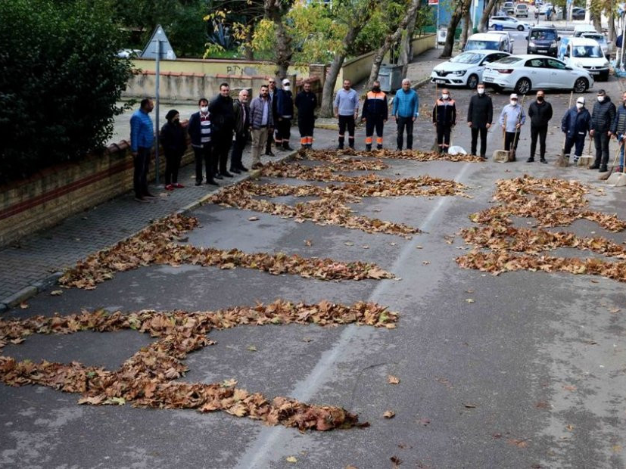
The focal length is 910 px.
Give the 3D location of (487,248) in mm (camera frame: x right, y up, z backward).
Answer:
(2677, -215, -14028)

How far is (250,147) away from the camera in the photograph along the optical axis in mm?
23106

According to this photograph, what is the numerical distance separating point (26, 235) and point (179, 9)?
28.5 meters

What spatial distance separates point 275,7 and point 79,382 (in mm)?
19541

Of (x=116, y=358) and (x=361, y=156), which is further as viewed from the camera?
(x=361, y=156)

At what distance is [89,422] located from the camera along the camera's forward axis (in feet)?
25.1

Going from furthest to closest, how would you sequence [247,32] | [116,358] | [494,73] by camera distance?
[494,73]
[247,32]
[116,358]

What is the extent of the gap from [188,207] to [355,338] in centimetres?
694

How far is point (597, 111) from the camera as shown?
21.0 m

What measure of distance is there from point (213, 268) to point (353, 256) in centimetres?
213

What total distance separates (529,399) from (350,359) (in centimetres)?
185

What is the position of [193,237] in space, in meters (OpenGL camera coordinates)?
(-1.89, -0.05, -14.33)

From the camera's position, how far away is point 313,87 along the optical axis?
97.4 ft

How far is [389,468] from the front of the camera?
275 inches

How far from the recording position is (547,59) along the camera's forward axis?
3760cm

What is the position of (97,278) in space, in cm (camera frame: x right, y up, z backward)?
(-280, -58, -1179)

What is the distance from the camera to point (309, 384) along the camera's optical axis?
8.60 meters

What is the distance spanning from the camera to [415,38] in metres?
54.9

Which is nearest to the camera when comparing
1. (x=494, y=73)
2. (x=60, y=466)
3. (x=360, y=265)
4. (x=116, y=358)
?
(x=60, y=466)

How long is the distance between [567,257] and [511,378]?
5203mm

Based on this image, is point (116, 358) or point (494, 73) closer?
point (116, 358)

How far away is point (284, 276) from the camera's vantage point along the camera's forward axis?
40.4 ft

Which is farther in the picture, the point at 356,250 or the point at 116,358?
the point at 356,250
